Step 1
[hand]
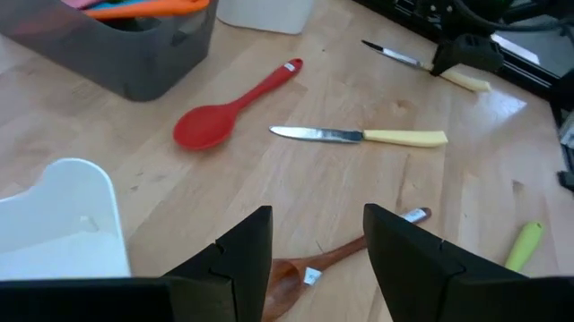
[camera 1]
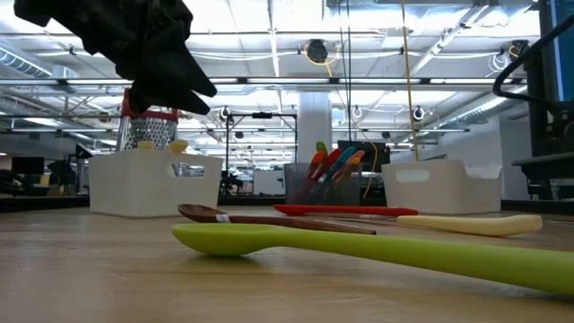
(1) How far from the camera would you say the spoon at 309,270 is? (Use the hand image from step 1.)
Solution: Approx. 21.6 centimeters.
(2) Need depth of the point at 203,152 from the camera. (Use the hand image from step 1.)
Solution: Approx. 26.2 centimeters.
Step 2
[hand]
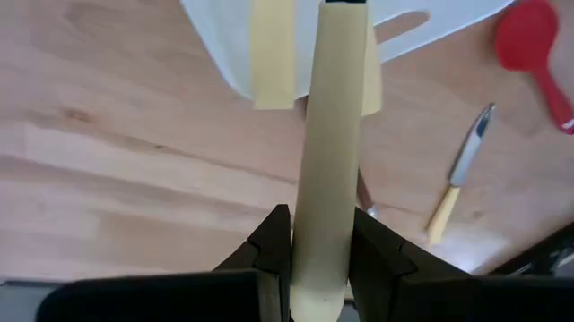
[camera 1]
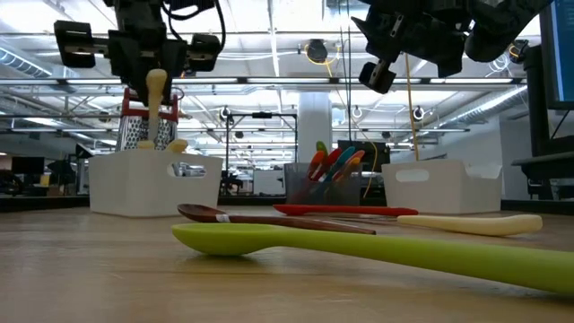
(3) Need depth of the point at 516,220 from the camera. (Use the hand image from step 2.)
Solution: Approx. 42.9 centimeters.
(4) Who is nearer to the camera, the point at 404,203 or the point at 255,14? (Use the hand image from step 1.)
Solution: The point at 404,203.
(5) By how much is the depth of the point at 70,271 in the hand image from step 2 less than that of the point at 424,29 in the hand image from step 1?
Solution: 20.2 centimeters.
